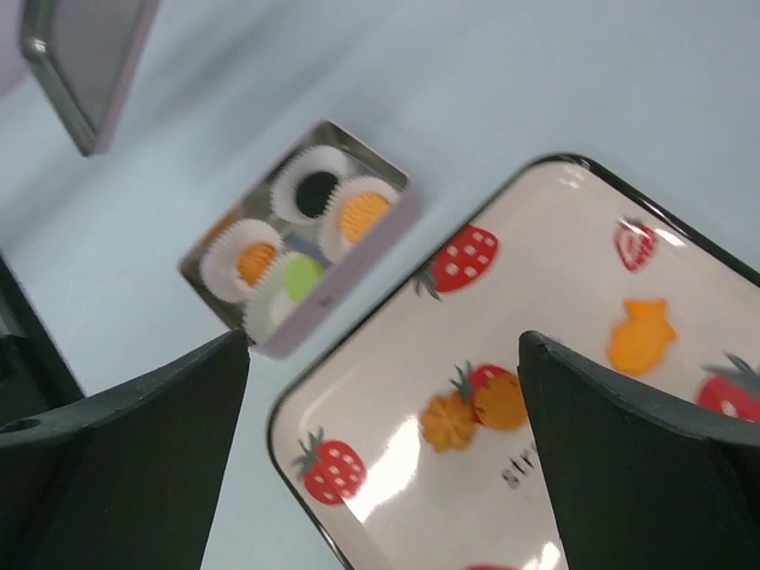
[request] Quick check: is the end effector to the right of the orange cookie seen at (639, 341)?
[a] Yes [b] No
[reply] b
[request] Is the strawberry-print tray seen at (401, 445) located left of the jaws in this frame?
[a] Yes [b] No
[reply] b
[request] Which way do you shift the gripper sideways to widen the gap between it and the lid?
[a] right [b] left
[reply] a
